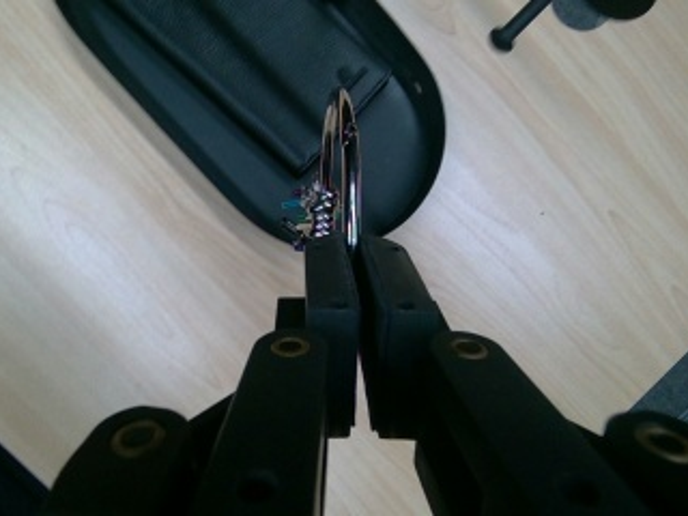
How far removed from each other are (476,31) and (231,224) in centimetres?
21.8

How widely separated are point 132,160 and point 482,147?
24.3 cm

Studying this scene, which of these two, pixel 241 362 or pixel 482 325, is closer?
pixel 241 362

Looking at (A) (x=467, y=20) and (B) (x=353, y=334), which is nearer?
(B) (x=353, y=334)

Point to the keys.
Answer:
[308, 213]

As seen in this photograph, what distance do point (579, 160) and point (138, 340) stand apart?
339mm

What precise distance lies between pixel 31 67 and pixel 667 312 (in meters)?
0.48

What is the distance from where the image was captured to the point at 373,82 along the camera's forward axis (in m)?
0.32

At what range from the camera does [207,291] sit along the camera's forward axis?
31.5 cm

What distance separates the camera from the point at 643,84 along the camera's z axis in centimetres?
35.3

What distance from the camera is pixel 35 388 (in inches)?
11.91

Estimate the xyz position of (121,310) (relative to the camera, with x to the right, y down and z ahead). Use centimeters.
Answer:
(-15.2, 3.6, 30.7)

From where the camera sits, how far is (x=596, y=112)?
349 mm

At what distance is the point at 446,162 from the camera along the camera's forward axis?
0.34 meters

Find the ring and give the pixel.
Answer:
(342,162)

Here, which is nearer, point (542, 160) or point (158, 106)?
point (158, 106)

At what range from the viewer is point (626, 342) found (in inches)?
14.33

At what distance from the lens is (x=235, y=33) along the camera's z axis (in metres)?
0.31

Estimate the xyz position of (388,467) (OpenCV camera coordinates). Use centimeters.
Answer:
(3.2, 15.3, 34.1)
